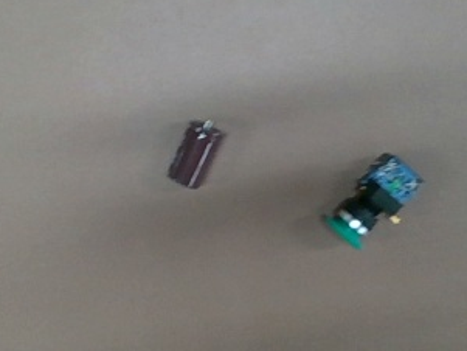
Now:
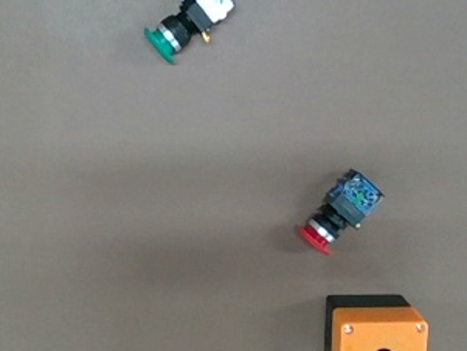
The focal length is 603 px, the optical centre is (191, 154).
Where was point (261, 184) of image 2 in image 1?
out of view
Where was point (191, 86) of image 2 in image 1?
[378, 263]
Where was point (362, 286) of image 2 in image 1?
out of view
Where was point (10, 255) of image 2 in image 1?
out of view
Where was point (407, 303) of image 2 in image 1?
out of view
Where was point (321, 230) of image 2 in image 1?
out of view
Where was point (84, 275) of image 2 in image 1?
out of view
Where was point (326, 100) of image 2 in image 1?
out of view
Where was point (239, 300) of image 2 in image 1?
out of view
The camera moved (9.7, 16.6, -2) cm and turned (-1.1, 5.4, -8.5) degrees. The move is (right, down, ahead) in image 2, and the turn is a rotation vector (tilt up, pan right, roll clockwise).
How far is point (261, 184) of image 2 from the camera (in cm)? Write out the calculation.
Same point in image 1: out of view, so can't triangulate
Depth ≈ 56.9 cm
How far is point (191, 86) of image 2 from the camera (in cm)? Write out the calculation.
Same point in image 1: (378, 263)
Lens distortion: small
With the camera's turn undone = (378, 263) rotated by (1.1, -5.4, 8.5) degrees = (300, 270)
Shift in y = 270 - 86 = 184 px
Pixels from centre = 270 - 154 = 116 px
Depth = (focal length × move down - pixels from centre × move ahead) / shift = (603 × 16.6 - 116 × (-2)) / 184 = (10009.8 - (-232)) / 184 = 10241.8 / 184 = 55.7 cm
